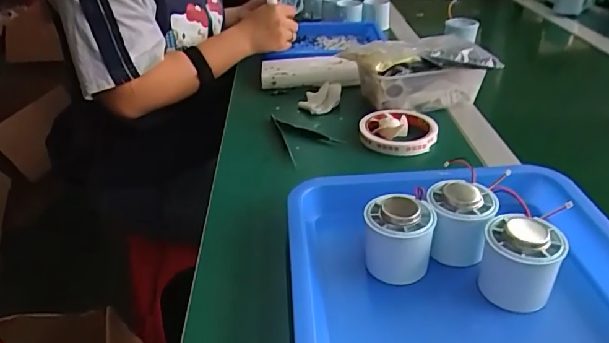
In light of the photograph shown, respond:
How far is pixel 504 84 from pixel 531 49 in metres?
0.255

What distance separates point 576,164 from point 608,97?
0.348 metres

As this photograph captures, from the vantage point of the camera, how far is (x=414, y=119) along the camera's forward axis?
0.603 m

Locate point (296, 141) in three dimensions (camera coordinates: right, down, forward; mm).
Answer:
(-9, -36, 586)

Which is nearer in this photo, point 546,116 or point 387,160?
point 387,160

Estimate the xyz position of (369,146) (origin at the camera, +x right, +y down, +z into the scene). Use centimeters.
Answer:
(7.6, -2.9, 56.6)

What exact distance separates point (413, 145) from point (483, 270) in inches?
7.84

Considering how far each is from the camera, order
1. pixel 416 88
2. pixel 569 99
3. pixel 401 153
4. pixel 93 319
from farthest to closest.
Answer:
pixel 569 99, pixel 93 319, pixel 416 88, pixel 401 153

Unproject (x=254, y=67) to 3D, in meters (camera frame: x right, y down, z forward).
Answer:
(-0.080, -0.164, 0.763)

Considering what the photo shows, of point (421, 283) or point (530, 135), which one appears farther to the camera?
point (530, 135)

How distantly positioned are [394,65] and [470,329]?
0.342 m

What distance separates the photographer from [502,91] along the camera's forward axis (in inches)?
63.27

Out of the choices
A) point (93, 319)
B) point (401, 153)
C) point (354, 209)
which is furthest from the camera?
point (93, 319)

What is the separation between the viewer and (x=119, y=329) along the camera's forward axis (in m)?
0.802

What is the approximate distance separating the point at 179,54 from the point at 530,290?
60.0cm

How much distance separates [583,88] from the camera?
1608 mm

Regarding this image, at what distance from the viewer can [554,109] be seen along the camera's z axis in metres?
1.683

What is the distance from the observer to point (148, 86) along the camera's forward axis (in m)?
0.695

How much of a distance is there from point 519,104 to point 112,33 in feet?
4.678

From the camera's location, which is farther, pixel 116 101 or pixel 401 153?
pixel 116 101

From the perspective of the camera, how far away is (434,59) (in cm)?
57.8

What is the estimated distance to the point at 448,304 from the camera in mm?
383

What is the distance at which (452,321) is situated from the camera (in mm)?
380
